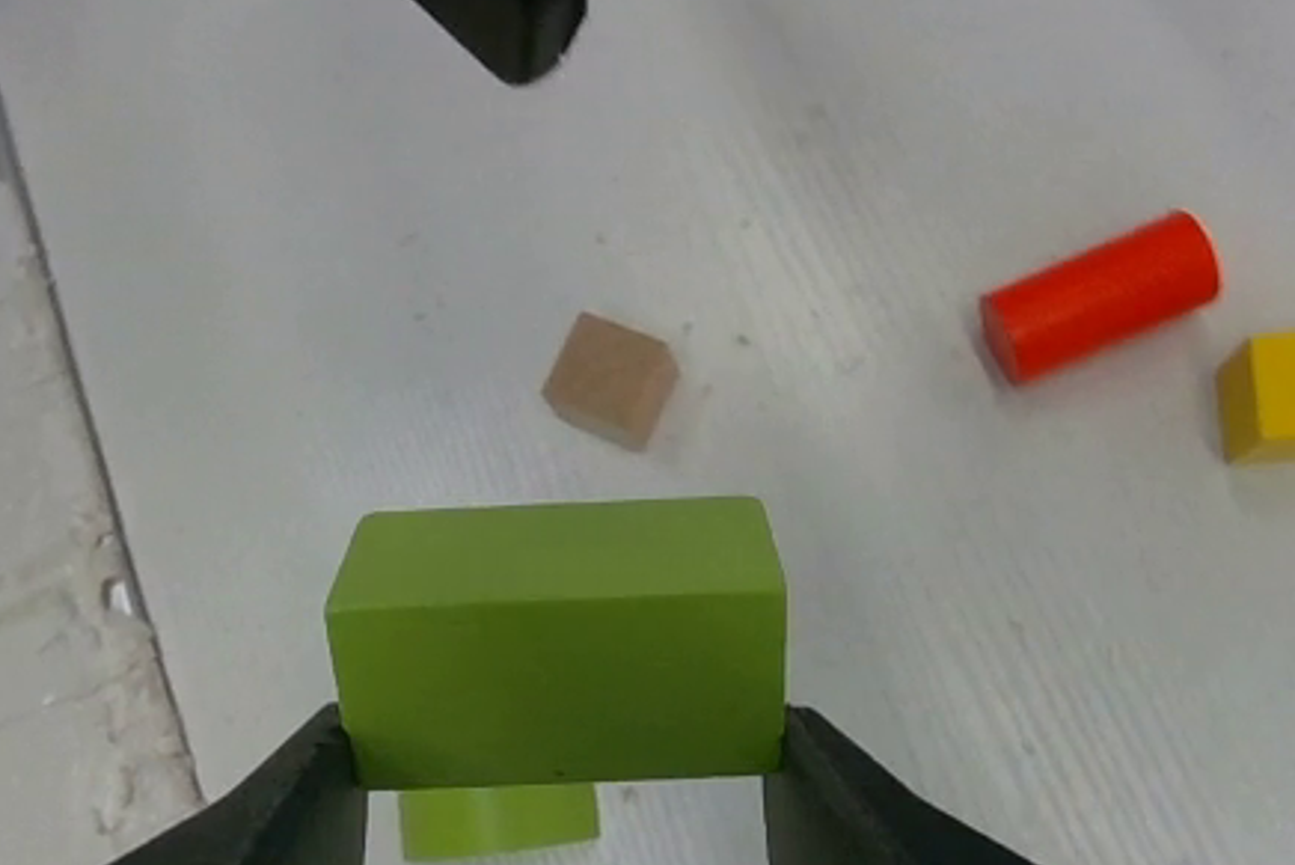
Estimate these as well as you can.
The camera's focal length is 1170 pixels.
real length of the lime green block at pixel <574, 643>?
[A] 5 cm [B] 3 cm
[A]
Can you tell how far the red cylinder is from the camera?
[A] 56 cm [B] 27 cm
[B]
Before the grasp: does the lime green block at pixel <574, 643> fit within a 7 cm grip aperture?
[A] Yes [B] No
[A]
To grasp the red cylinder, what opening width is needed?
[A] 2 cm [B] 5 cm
[A]
